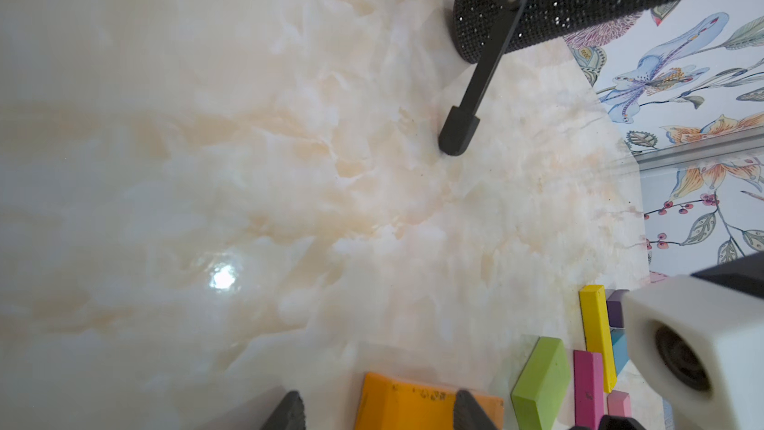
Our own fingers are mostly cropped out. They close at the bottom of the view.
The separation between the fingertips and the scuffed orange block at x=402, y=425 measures twenty millimetres.
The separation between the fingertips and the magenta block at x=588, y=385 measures two hundred fifty-four millimetres.
